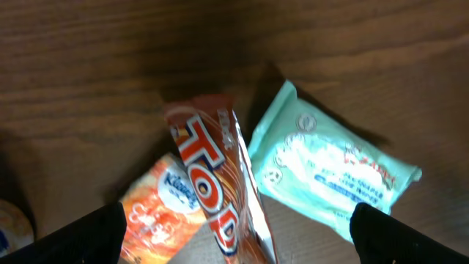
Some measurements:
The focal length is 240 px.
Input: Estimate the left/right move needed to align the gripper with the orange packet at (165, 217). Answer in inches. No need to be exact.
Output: 2 left
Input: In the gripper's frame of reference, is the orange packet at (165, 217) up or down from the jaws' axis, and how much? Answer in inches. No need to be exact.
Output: 2 down
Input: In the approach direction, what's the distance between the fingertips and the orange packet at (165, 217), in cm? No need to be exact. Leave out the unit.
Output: 4
